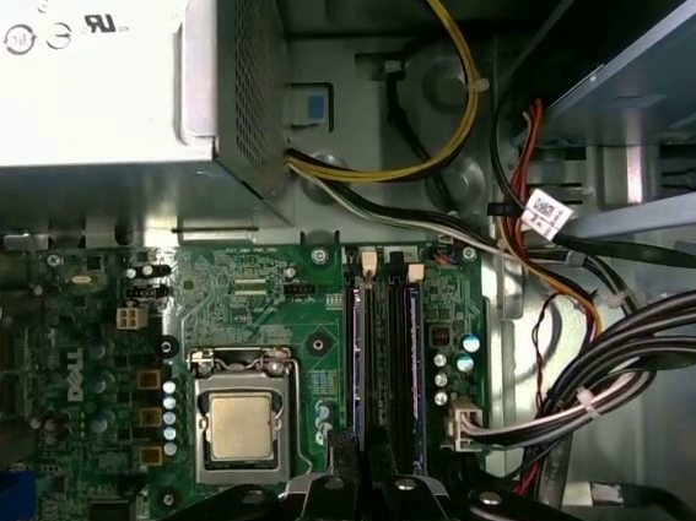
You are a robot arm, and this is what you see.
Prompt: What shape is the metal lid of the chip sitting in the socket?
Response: It is roughly square.

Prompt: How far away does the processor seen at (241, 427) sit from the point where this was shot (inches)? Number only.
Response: 9.0

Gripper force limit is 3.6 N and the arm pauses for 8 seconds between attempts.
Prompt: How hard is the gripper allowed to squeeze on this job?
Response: Up to 3.6 N.

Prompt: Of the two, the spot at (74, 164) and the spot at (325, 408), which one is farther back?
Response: spot at (325, 408)

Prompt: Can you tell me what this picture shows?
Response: It shows the inside of an open desktop computer, with a green circuit board, a metal power supply, bundled cables and a dark gripper at the bottom edge.

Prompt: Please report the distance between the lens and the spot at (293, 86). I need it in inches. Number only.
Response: 9.9

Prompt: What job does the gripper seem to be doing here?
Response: It seems to be working on the memory modules inside an open computer.

